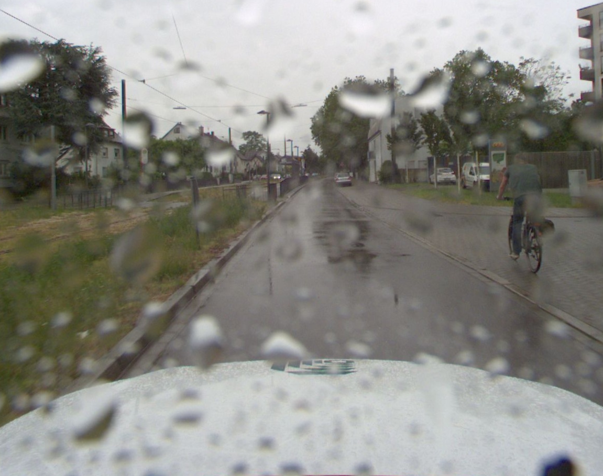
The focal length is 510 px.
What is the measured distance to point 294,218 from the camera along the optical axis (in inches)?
657

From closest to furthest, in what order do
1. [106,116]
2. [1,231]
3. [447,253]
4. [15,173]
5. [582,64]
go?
1. [447,253]
2. [1,231]
3. [15,173]
4. [106,116]
5. [582,64]

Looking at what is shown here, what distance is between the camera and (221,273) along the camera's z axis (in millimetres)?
7856

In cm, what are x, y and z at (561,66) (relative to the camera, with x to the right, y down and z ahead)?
(2446, -1584, 4565)

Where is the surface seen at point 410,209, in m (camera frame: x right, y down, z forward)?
(4.22, -1.15, 19.59)

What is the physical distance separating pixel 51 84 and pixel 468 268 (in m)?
39.0

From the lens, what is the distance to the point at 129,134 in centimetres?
7802

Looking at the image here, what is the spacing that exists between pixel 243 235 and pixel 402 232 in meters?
3.97

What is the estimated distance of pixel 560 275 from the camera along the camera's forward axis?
23.0 feet

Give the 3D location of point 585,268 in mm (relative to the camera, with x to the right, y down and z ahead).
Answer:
(4087, 404, 7373)

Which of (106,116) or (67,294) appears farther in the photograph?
(106,116)

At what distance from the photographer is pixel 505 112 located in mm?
48439

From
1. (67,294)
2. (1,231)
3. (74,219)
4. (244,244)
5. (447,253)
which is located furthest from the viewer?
(74,219)

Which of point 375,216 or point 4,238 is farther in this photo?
point 375,216

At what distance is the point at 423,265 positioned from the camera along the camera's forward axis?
8.10 metres

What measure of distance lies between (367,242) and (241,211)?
398 cm

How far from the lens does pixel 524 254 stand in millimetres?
6645

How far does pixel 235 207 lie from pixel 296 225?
2222 mm

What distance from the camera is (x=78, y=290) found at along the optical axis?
6.50 meters

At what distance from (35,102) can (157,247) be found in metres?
36.1

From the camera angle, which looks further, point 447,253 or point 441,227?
point 441,227

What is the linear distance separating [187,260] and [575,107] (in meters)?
44.8

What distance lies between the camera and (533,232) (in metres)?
7.06
